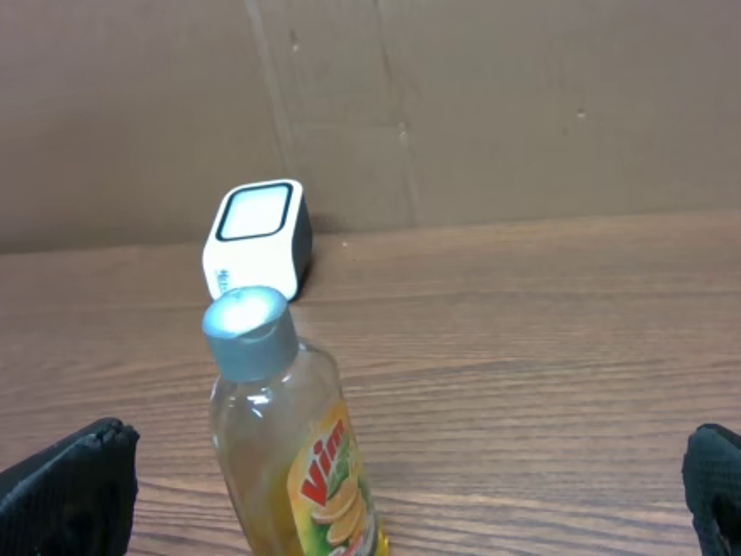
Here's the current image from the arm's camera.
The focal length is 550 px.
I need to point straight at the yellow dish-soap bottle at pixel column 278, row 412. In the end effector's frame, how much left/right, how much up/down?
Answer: It's 0.056 metres to the left and 0.074 metres down.
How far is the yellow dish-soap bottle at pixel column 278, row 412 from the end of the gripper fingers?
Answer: It measures 0.132 metres.
